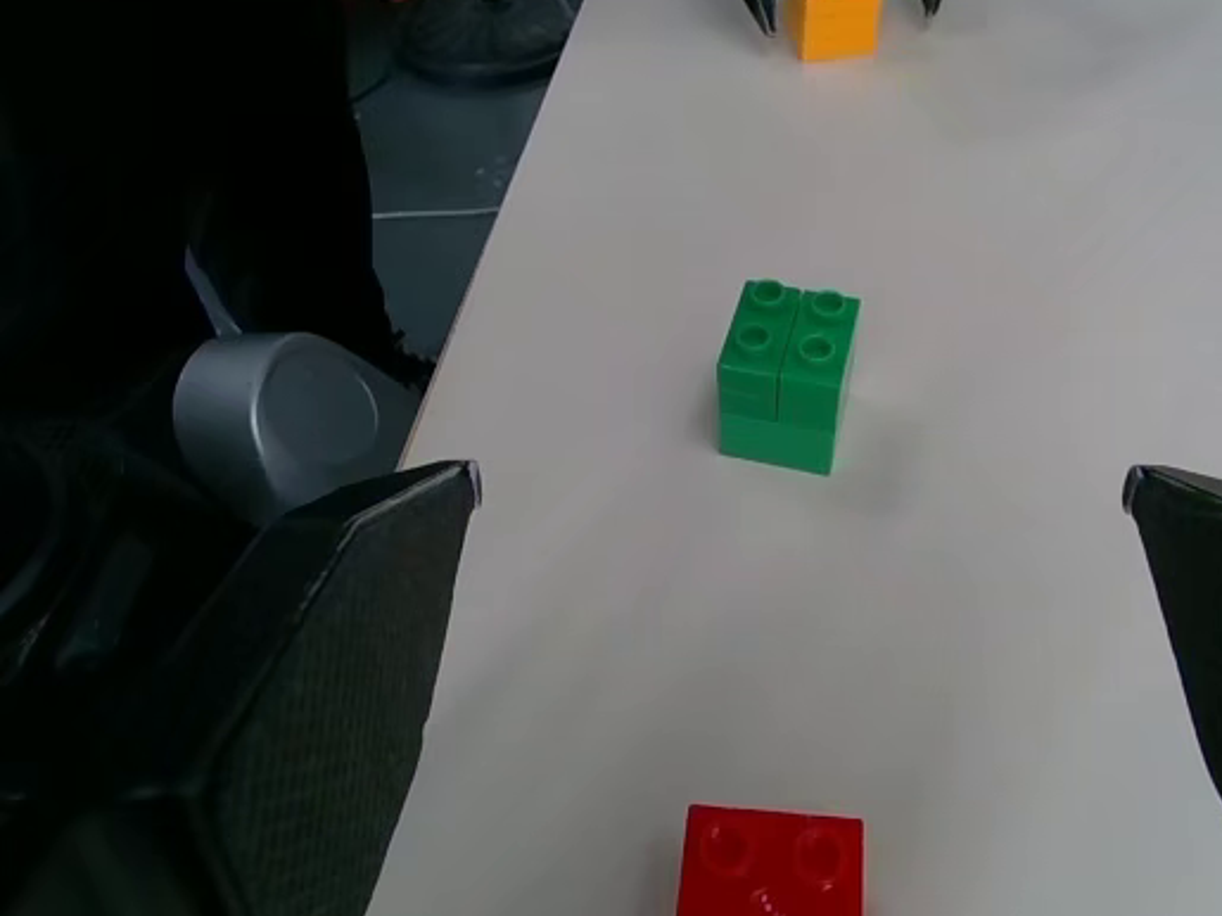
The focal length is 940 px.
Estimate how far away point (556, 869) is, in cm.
18.2
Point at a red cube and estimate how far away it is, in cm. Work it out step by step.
Position in the image: (769, 900)
Edge pixels: (677, 897), (862, 897)
Size in pixels = 862 - 677 = 185 px
Real size ≈ 3.0 cm
Distance from the camera = focal length · real size / size in pixels = 940 · 3.0 / 185 = 15.2 cm
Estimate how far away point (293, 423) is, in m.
0.400
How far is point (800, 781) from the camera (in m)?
0.193
